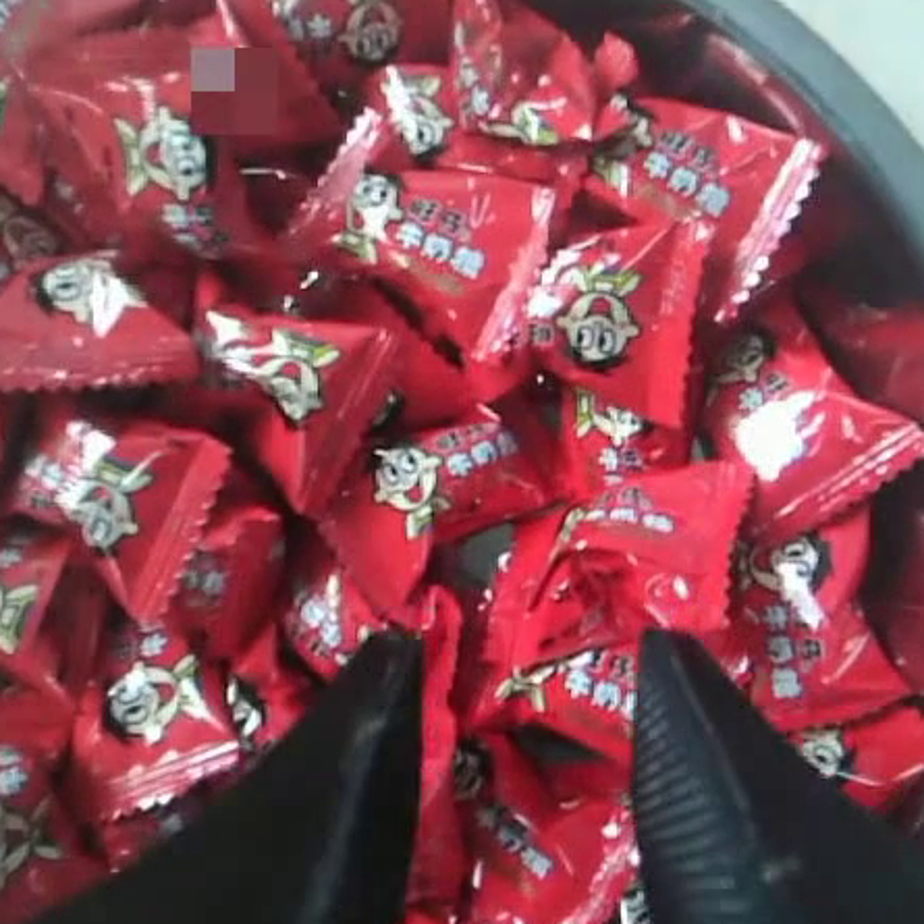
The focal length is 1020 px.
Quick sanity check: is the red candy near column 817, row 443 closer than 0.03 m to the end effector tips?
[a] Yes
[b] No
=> [b]
